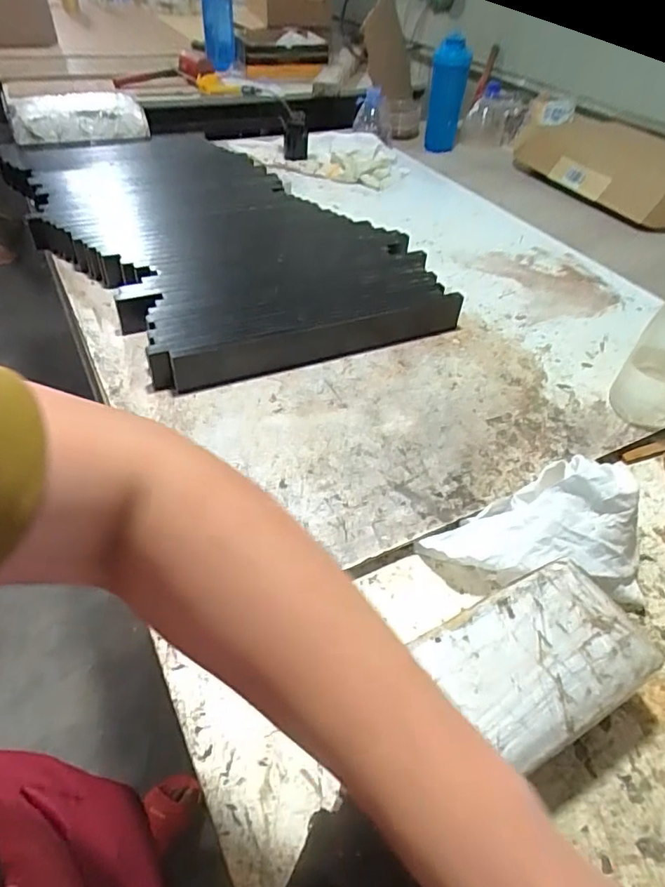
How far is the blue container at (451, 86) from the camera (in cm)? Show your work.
Edges: (457, 33), (434, 153)
Physical size ≈ 27.5 cm
Size in the image = √((457 − 434)² + (153 − 33)²) = 122 px
Focal length ≈ 540 px
Depth = focal length × physical size ÷ size in the image = 540 × 27.5 ÷ 122 = 121.7 cm
